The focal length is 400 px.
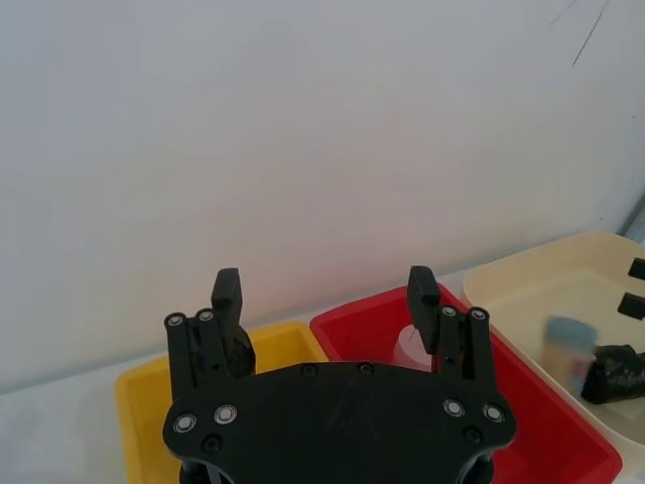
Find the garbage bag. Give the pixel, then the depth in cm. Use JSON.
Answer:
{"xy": [617, 368], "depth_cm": 42.7}

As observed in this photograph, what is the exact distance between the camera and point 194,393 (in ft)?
0.372

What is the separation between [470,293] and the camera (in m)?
0.514

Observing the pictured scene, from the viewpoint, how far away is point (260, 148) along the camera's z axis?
36.5cm

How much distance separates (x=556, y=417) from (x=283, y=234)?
30.7 cm

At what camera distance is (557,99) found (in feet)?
1.679

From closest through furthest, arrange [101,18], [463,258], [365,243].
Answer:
[101,18]
[365,243]
[463,258]

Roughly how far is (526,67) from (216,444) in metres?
0.504

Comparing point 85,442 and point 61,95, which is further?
point 85,442

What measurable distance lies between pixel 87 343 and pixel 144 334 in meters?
0.054

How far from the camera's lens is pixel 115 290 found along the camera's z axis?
37.8 centimetres

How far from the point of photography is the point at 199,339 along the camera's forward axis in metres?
0.144

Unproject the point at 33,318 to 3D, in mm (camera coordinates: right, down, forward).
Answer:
(-262, 74, 355)

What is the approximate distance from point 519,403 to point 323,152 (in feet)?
1.013

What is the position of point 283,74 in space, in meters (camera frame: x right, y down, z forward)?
(-0.035, -0.138, 0.339)

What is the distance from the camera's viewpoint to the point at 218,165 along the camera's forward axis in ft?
1.169

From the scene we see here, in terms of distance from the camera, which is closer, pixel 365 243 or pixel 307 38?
pixel 307 38

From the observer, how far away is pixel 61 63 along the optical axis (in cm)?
27.1
